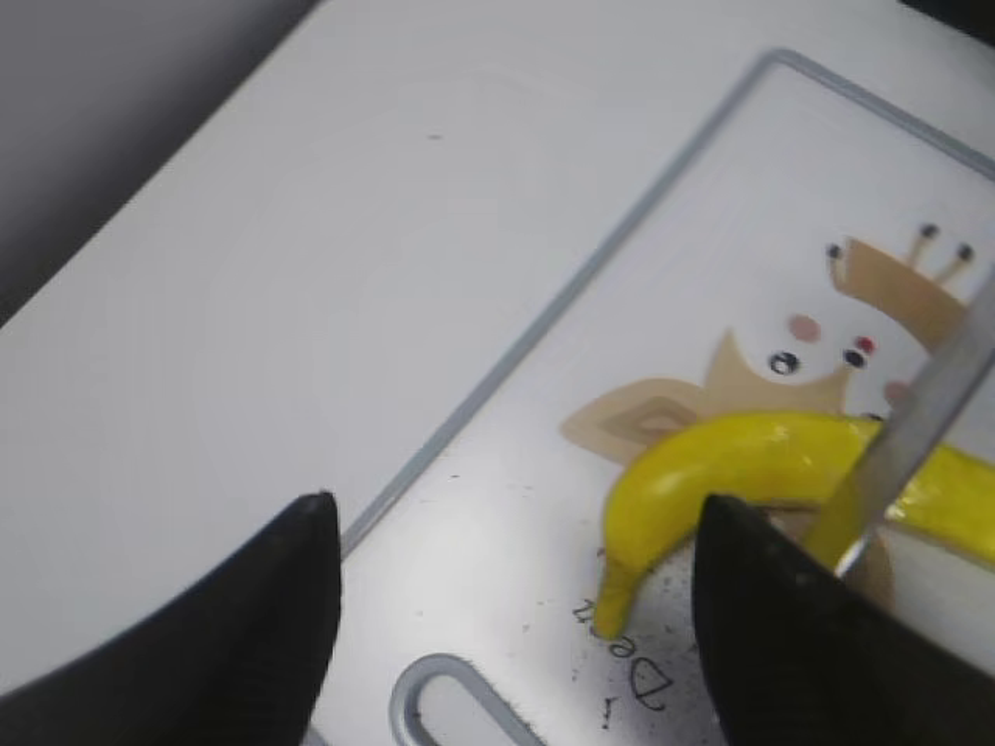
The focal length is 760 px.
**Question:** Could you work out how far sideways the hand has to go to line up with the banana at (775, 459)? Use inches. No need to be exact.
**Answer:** Right by 4 in.

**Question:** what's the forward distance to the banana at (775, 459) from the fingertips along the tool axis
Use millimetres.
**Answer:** 143 mm.

